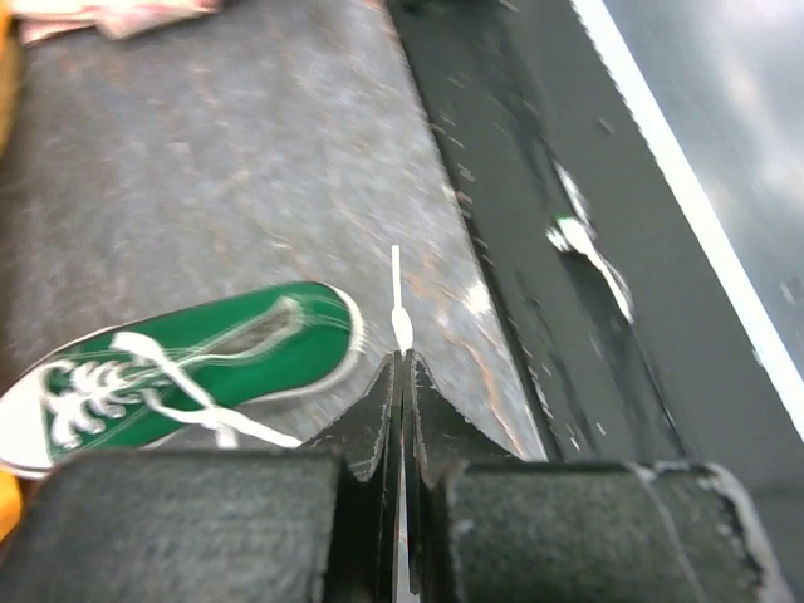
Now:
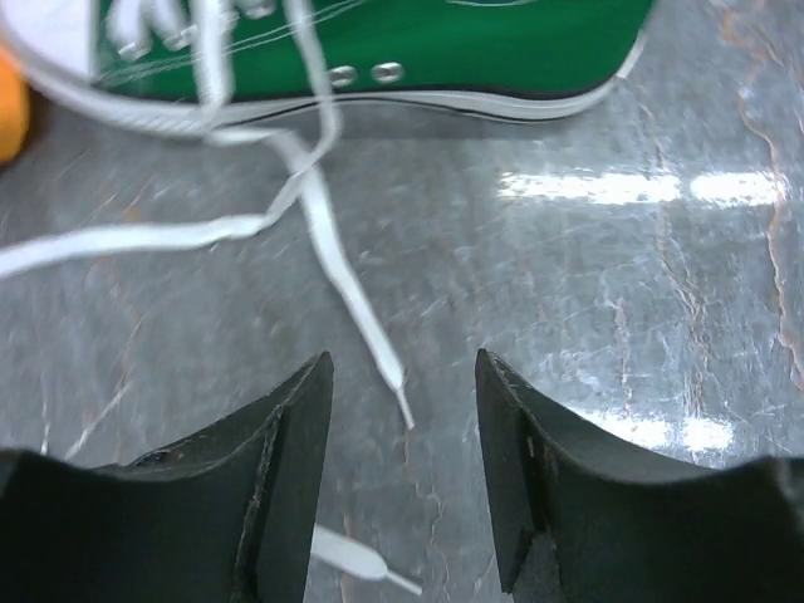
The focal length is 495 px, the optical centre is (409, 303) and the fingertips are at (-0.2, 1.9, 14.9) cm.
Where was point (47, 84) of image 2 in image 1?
[27, 475]
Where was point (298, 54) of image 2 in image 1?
[162, 416]
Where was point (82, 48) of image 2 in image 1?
[42, 451]
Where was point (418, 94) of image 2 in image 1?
[253, 400]
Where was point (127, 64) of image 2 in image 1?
[69, 451]
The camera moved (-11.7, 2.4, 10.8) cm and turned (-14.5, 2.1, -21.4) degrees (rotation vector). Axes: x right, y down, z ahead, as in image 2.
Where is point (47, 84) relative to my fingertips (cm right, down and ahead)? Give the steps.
In image 1: (27, 475)
Lens distortion: small
Corrected for the turn = (27, 475) rotated by (14.5, -2.1, 21.4) degrees = (-9, 196)
Parallax in y = 196 - 84 = 112 px
Pixels from centre = 196 - 303 = -107 px
Depth = (focal length · move down - pixels from centre · move ahead) / parallax = (495 · 2.4 - (-107) · 10.8) / 112 = (1188 - (-1155.6)) / 112 = 2343.6 / 112 = 20.9 cm
Right of the camera ≈ -15.5 cm
Down from the camera ≈ -9.4 cm
From the fingertips = (right, down, depth) - fingertips = (-15.5, -9.4, 20.9) - (-0.2, 1.9, 14.9) = (-15.3, -11.3, 6.0) cm
Would the fingertips close on that exact spot? no
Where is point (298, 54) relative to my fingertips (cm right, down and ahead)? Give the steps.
In image 1: (162, 416)
Lens distortion: small
Corrected for the turn = (162, 416) rotated by (14.5, -2.1, 21.4) degrees = (138, 190)
Parallax in x = 138 - 298 = -160 px
Pixels from centre = 138 - 409 = -271 px
Depth = (focal length · move right - pixels from centre · move ahead) / parallax = (495 · (-11.7) - (-271) · 10.8) / (-160) = (-5791.5 - (-2926.8)) / (-160) = -2864.7 / (-160) = 17.9 cm
Right of the camera = (x - centre x) · depth / focal length = (298 - 409) · 17.9 / 495 = -4.0 cm
Down from the camera = (y - centre y) · depth / focal length = (54 - 303) · 17.9 / 495 = -9.0 cm
From the fingertips = (right, down, depth) - fingertips = (-4.0, -9.0, 17.9) - (-0.2, 1.9, 14.9) = (-3.8, -10.9, 3.0) cm
Would the fingertips close on that exact spot? no
